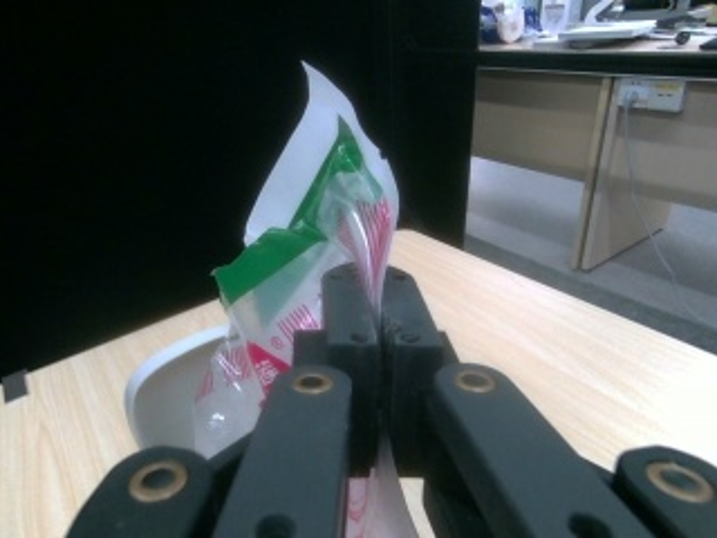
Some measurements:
1. What's the z-distance of point 84,225 from the camera?
A. 4.77 m B. 2.19 m C. 1.00 m
C.
2. Camera distance of point 384,90?
A. 1.28 m B. 1.91 m
A.
3. please estimate depth for point 711,339
A. 3.21 m B. 1.50 m C. 4.69 m D. 2.20 m
B.
4. Range to point 12,162?
A. 0.10 m B. 0.91 m C. 0.21 m D. 0.44 m
B.
